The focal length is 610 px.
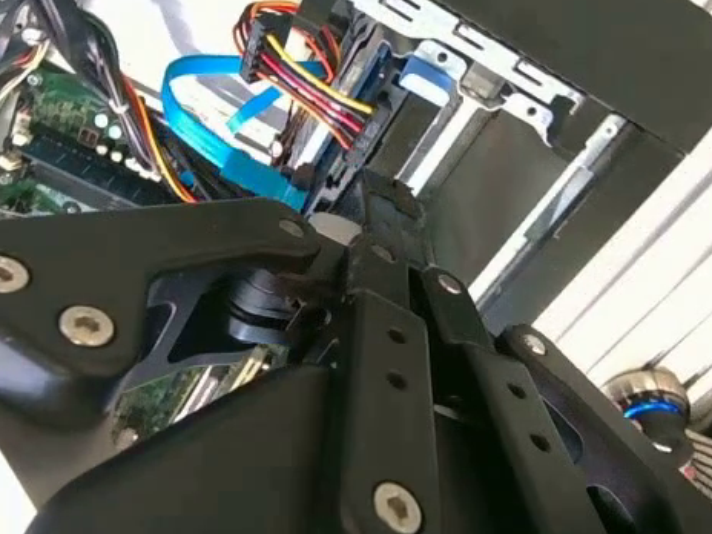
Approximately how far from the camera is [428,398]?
8.7 cm

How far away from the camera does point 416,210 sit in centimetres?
16.4

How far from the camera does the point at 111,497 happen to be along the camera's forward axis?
0.061m

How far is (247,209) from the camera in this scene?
11.6 centimetres

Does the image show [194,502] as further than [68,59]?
No

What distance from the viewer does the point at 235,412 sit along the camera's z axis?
78mm

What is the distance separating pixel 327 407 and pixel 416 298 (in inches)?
1.92

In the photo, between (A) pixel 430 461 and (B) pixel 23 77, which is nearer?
(A) pixel 430 461

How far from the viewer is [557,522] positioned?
76mm

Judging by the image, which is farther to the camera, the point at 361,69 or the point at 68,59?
the point at 68,59

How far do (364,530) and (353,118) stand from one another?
0.163m

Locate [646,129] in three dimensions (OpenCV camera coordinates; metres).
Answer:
(0.091, -0.043, 0.190)

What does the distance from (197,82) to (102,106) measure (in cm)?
5.7

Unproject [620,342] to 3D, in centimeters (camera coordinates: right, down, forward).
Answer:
(19.9, 5.7, 46.3)

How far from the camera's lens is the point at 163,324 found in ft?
0.321

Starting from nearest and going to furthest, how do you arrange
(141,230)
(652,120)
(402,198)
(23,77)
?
(141,230), (402,198), (652,120), (23,77)

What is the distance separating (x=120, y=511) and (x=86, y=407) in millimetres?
16

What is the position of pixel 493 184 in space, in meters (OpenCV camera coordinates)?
(0.069, -0.041, 0.307)

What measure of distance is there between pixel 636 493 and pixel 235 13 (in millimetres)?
316

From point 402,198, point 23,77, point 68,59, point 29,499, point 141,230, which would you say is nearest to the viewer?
point 29,499

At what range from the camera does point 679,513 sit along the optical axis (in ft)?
0.310

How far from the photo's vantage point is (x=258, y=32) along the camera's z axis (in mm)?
196

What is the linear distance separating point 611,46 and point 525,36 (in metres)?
0.026
